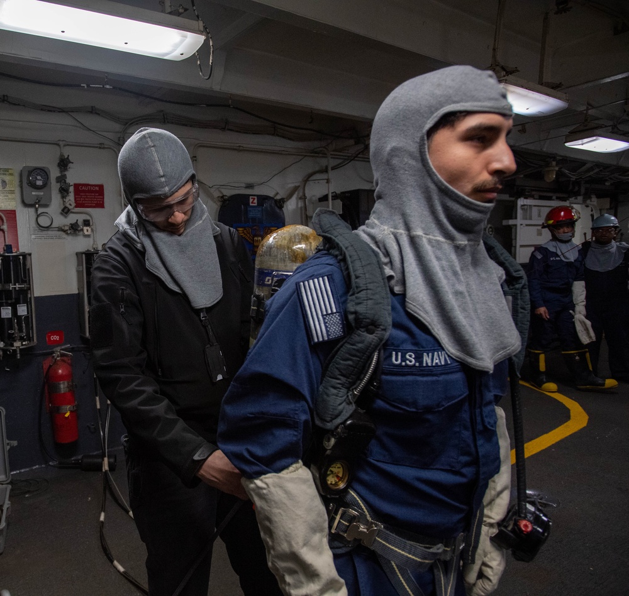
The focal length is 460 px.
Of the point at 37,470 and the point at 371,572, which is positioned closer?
the point at 371,572

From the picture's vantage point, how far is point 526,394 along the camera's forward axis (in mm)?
5410

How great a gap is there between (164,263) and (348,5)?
225cm

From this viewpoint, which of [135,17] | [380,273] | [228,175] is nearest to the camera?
[380,273]

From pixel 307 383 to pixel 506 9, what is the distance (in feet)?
13.6

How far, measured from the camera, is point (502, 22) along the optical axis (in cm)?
381

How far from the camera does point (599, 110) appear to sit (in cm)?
537

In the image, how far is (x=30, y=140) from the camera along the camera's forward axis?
12.0ft

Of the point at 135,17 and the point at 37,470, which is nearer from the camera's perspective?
the point at 135,17

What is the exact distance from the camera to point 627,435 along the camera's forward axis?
13.8 ft

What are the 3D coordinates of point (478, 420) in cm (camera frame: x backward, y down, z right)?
(-107, 28, 38)

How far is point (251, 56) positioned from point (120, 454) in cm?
361

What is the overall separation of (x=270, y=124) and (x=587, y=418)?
4399 millimetres

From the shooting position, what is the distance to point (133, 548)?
2820 mm

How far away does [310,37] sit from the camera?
12.4 feet

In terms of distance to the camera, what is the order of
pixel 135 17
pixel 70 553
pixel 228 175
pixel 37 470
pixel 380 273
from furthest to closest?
pixel 228 175 → pixel 37 470 → pixel 70 553 → pixel 135 17 → pixel 380 273

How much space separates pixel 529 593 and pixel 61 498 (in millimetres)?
3171

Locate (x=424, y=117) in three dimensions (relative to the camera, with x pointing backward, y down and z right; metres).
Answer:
(-1.00, -0.39, 0.24)

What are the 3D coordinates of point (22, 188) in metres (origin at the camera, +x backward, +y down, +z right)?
(-3.63, -0.86, -2.29)

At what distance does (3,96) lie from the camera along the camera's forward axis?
349 centimetres

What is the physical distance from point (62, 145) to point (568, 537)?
180 inches

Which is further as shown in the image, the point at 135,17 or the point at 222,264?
the point at 135,17

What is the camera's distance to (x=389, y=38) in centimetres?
320
